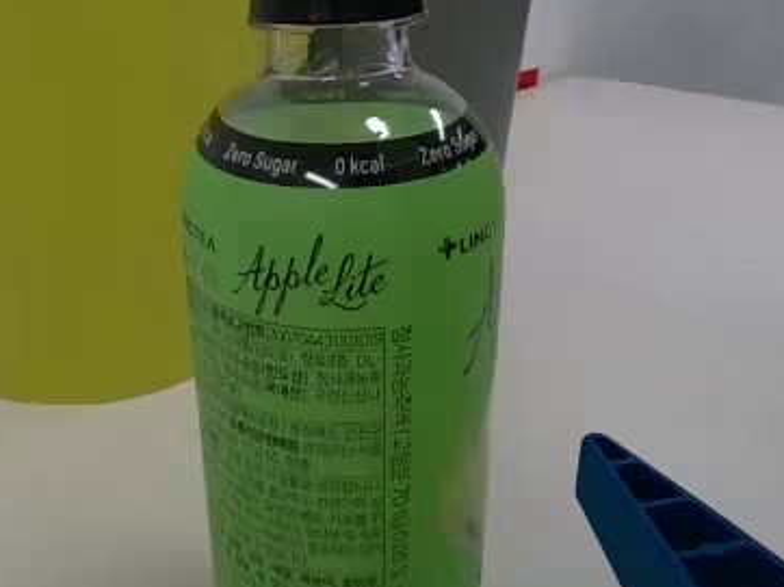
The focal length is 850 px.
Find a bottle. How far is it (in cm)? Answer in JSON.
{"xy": [345, 397], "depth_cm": 15.1}
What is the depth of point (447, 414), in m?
0.158
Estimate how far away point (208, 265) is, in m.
0.155
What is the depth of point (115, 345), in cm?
35.6
